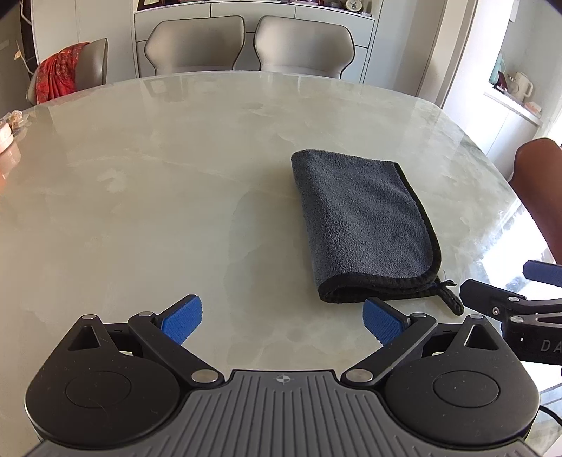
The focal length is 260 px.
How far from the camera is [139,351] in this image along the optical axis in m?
0.082

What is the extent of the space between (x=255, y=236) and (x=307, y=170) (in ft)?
0.301

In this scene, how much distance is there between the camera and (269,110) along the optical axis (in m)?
0.420

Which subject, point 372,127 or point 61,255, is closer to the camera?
point 61,255

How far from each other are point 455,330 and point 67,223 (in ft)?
1.161

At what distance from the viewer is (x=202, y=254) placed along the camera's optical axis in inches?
9.02

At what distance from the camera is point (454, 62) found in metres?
0.875

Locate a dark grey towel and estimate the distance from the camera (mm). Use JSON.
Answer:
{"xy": [362, 225], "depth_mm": 236}

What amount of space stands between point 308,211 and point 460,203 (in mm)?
253

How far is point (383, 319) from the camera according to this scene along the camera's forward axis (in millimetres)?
114

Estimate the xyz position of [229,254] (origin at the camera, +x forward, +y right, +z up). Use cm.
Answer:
(23.2, -4.9, -1.4)

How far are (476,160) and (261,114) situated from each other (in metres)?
0.449

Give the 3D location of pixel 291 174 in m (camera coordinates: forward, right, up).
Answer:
(0.310, 0.008, 0.076)

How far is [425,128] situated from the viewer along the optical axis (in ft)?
1.560

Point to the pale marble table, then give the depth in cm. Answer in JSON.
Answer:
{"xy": [158, 197], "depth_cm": 26.7}

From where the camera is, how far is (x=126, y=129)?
35.8cm

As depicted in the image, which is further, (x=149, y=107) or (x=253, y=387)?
(x=149, y=107)

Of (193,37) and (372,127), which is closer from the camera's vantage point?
(372,127)

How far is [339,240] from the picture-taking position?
210 mm
